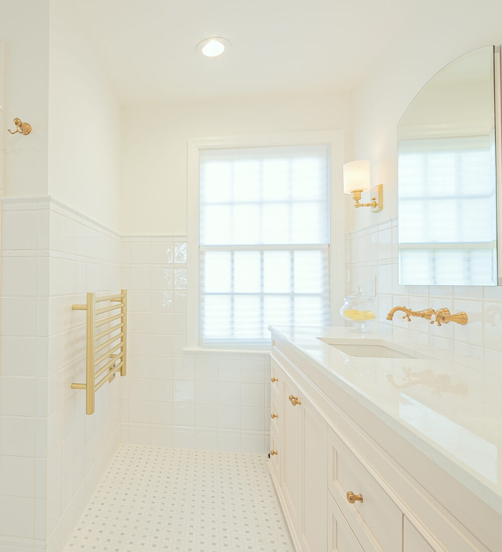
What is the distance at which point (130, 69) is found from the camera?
203cm

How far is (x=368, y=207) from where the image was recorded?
6.67 feet

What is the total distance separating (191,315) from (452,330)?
5.31 ft

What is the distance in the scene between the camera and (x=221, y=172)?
7.77 ft

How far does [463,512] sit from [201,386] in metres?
2.01

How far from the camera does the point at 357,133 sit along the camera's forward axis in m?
2.22

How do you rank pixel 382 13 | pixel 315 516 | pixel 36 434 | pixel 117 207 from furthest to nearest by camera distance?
pixel 117 207, pixel 382 13, pixel 36 434, pixel 315 516

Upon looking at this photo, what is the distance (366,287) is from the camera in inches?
79.7

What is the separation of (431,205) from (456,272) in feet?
1.04

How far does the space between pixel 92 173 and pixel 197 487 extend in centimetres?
192

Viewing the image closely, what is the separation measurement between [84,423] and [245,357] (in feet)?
3.42

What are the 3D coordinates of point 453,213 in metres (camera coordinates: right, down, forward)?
(0.77, -0.24, 1.23)

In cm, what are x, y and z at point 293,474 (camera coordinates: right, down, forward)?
(19, 87, 141)

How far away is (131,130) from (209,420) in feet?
7.23

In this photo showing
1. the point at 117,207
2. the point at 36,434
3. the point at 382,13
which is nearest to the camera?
the point at 36,434

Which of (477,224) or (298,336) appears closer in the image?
(477,224)

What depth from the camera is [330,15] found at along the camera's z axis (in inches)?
64.6

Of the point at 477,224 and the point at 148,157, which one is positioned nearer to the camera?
the point at 477,224

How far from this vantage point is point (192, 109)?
2.37 metres

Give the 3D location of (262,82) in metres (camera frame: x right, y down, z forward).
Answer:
(0.08, -1.30, 2.16)

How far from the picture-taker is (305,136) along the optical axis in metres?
2.29

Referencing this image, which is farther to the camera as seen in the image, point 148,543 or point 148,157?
point 148,157

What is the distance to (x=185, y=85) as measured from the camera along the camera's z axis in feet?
7.11
